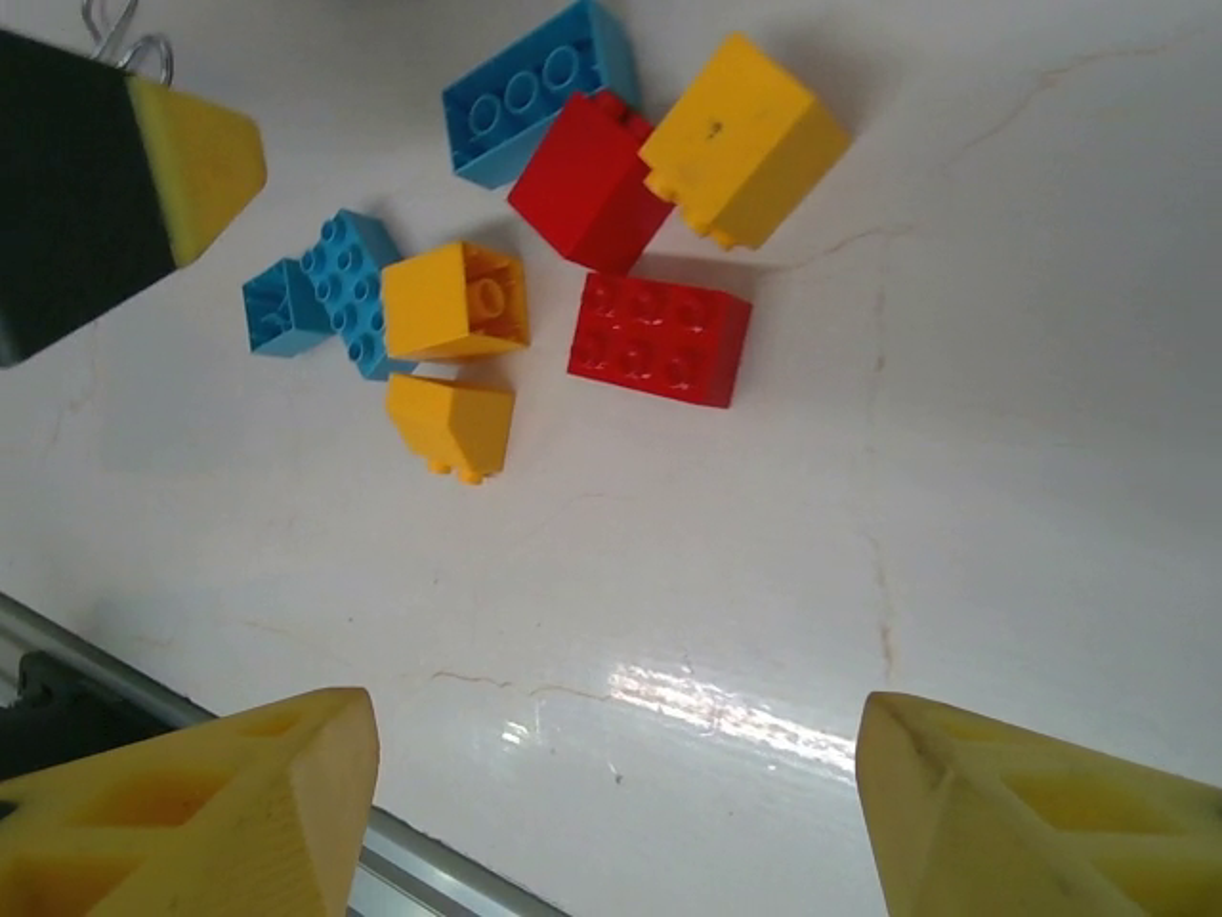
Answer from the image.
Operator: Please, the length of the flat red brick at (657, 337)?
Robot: ~51 millimeters
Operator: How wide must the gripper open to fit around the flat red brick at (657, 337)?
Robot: ~31 millimeters
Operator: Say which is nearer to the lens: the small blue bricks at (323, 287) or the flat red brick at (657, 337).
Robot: the flat red brick
